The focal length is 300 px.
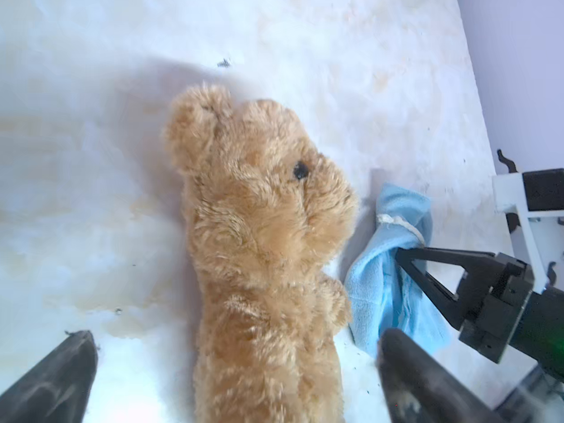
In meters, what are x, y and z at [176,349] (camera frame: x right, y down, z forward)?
(-0.075, 0.090, 0.214)

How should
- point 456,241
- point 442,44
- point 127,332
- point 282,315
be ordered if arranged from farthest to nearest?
point 442,44, point 456,241, point 127,332, point 282,315

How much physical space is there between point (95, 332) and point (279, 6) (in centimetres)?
32.9

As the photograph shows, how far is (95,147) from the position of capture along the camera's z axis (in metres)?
0.186

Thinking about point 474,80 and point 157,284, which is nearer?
point 157,284

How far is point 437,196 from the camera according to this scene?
0.477 m

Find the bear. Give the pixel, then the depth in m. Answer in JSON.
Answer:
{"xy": [264, 247], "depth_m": 0.170}

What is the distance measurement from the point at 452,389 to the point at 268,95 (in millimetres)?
260

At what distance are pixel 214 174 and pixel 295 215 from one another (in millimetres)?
50

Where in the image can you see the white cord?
(401, 222)

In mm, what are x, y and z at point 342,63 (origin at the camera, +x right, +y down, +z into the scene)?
(72, -172, 371)

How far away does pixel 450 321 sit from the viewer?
0.303m

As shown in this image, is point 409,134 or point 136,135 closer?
point 136,135

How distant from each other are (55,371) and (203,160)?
113 mm

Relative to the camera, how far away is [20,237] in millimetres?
157

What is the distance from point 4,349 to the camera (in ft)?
0.495

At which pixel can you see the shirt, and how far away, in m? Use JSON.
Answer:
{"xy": [386, 290], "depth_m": 0.337}

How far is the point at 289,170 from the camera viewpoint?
176mm

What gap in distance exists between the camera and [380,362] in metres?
0.099

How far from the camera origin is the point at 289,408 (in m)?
0.147
